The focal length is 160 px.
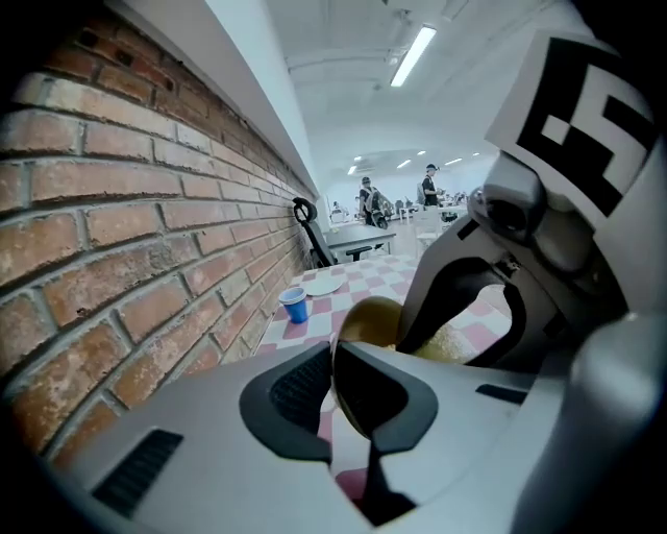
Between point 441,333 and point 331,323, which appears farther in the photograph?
point 331,323

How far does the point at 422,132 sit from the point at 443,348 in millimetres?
4429

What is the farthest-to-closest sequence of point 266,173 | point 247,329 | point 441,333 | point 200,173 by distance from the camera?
point 266,173 > point 247,329 > point 200,173 > point 441,333

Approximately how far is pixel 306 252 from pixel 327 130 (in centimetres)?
293.5

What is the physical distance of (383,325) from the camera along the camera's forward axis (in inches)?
5.75

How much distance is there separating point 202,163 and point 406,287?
66.5 cm

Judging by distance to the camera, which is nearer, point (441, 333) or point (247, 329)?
point (441, 333)

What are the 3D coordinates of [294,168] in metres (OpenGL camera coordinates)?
(-0.288, 0.758, -1.106)

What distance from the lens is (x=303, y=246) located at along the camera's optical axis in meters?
1.22

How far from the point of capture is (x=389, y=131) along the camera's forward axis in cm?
267.4

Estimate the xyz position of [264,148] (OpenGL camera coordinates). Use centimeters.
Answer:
(-33.6, 58.4, -65.0)

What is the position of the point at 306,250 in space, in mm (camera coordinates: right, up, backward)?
(-206, 122, -1318)

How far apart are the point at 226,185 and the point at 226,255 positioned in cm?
19.7

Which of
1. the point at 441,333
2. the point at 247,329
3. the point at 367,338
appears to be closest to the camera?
the point at 441,333

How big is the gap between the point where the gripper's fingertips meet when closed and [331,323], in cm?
31.3

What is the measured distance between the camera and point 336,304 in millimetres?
492

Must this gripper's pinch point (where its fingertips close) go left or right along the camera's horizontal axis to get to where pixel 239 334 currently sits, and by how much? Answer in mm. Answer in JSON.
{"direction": "left", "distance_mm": 215}

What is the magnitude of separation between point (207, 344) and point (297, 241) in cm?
88.5

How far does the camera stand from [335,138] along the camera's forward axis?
277.4 cm

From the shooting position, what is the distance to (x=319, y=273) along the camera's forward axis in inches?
31.01

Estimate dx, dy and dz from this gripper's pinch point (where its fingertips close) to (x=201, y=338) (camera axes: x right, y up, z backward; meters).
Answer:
(-0.227, -0.071, -0.098)

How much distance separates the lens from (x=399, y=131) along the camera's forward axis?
104.98 inches

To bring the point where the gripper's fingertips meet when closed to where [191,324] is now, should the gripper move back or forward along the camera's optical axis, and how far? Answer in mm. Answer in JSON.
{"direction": "forward", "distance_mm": 86}

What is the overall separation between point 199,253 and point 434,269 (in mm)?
350

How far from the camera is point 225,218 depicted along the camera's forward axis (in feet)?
1.11

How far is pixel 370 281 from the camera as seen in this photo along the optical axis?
0.60 meters

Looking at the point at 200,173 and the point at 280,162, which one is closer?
the point at 200,173
